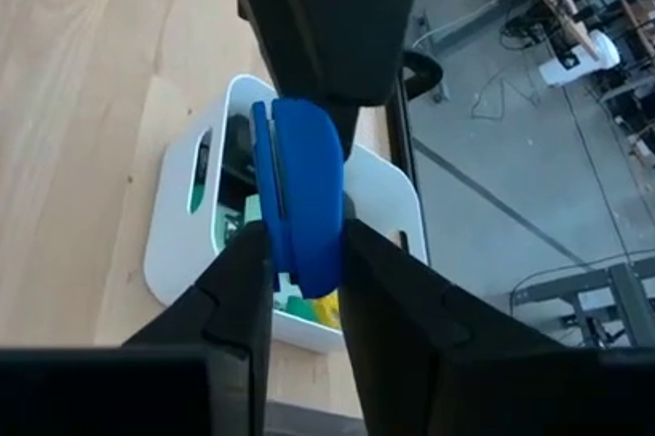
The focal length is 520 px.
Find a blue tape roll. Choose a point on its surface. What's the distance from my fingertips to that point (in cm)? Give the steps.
Where the fingertips would meet: at (302, 239), depth ≈ 10.9 cm
Blue tape roll: at (304, 200), depth ≈ 10.1 cm
Ahead = object depth − fingertip depth = 10.1 − 10.9 = -0.8 cm
Right of the fingertips ≈ 0.0 cm
Down from the fingertips ≈ -0.9 cm
Straight-line distance = √(ahead² + right² + down²) = √((-0.8)² + 0.0² + (-0.9)²) = 1.2 cm
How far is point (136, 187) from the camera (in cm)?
33.9
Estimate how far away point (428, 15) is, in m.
3.41
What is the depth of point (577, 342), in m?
2.73
